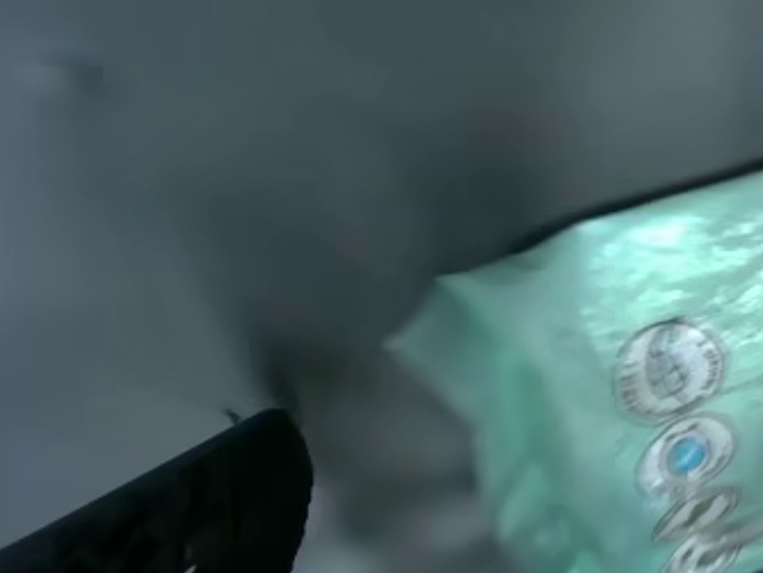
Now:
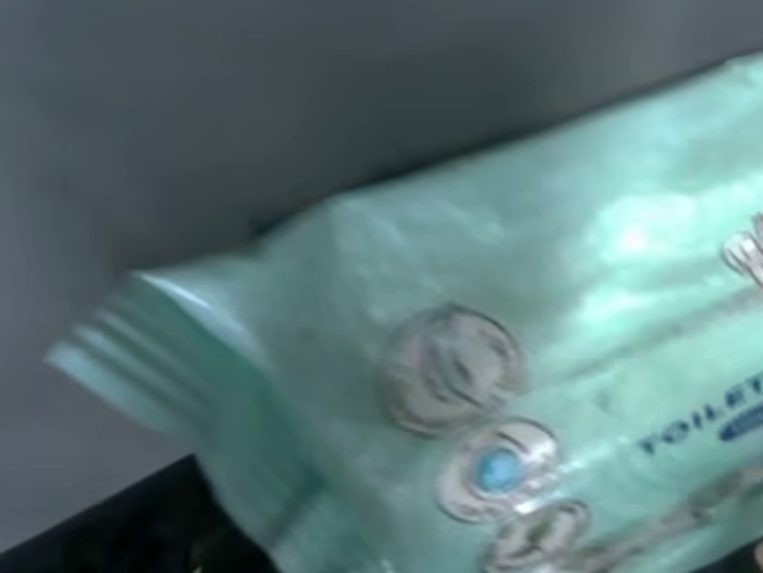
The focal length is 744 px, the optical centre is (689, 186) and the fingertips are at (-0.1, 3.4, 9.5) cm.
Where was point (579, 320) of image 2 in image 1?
out of view
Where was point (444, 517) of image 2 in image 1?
[637, 491]
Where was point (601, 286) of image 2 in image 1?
out of view
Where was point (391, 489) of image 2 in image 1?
[603, 466]
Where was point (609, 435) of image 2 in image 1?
out of view
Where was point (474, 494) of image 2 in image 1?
[663, 475]
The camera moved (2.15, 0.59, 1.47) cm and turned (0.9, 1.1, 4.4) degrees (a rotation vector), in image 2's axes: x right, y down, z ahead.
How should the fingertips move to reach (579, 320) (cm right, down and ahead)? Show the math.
In image 1: out of view, so can't triangulate
Depth by eye ≈ 7.9 cm
Right of the camera = (x - centre x) · depth / focal length = (579 - 689) · 7.9 / 744 = -1.2 cm
Down from the camera = (y - centre y) · depth / focal length = (320 - 186) · 7.9 / 744 = 1.4 cm
From the fingertips = (right, down, depth) - fingertips = (-1.2, 1.4, 7.9) - (-0.1, 3.4, 9.5) = (-1.1, -2.0, -1.6) cm
Between the fingers? no
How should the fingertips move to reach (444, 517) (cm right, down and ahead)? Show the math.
In image 1: (637, 491)
Lens distortion: small
Without the rotation = (637, 491) rotated by (-0.9, -1.1, -4.4) degrees = (646, 509)
Disparity in x = 646 - 444 = 202 px
Pixels from centre = 646 - 689 = -43 px
Depth = (focal length · move right - pixels from centre · move ahead) / disparity = (744 · 2.15 - (-43) · 1.47) / 202 = (1599.6 - (-63.21)) / 202 = 1662.81 / 202 = 8.2 cm
Right of the camera = (x - centre x) · depth / focal length = (444 - 689) · 8.2 / 744 = -2.7 cm
Down from the camera = (y - centre y) · depth / focal length = (517 - 186) · 8.2 / 744 = 3.6 cm
From the fingertips = (right, down, depth) - fingertips = (-2.7, 3.6, 8.2) - (-0.1, 3.4, 9.5) = (-2.6, 0.2, -1.3) cm
Between the fingers? maybe
